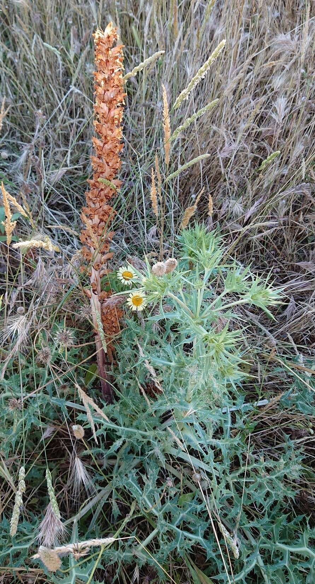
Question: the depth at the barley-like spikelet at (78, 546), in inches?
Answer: Its depth is about 23 inches.

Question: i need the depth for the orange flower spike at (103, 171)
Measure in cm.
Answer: The depth is 71 centimetres.

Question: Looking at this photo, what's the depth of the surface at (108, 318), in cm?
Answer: About 81 centimetres from the camera.

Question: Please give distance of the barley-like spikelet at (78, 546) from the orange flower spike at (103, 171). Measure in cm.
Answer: I get 47 centimetres.

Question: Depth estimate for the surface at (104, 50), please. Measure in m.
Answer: 0.65 metres or so.

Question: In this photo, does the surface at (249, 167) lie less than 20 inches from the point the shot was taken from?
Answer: no

